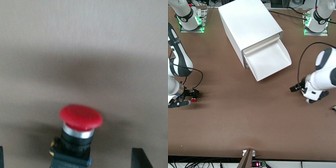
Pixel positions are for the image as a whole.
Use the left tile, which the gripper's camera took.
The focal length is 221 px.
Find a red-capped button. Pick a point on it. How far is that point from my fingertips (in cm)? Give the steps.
Where the fingertips would meet: at (69, 153), depth ≈ 16.4 cm
Red-capped button: at (75, 148), depth ≈ 19.4 cm
Forward = object depth − fingertip depth = 19.4 − 16.4 = 3.0 cm
Right of the fingertips ≈ 0.3 cm
Down from the fingertips ≈ 0.7 cm
Distance = √(forward² + right² + down²) = √(3.0² + 0.3² + 0.7²) = 3.1 cm
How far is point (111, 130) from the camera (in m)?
0.218
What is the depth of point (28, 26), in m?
0.208
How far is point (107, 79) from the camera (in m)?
0.211
